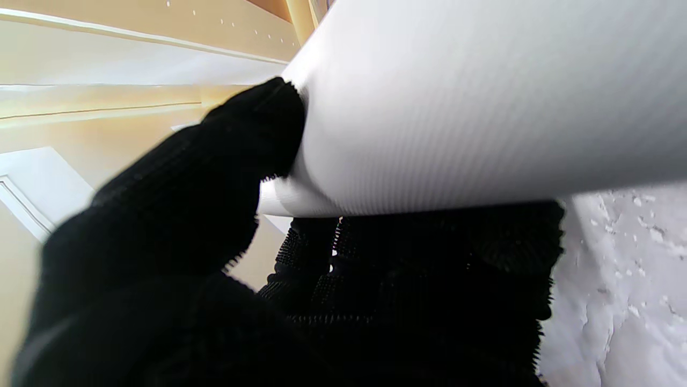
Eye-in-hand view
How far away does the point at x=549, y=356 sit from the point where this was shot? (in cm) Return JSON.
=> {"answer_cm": 45}
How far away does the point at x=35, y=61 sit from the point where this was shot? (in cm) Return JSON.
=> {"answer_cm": 65}
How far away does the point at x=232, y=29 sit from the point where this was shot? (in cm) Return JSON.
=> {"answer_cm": 69}
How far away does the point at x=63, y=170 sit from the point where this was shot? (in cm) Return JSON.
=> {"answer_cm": 60}
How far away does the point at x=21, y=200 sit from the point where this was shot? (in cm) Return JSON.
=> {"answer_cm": 58}
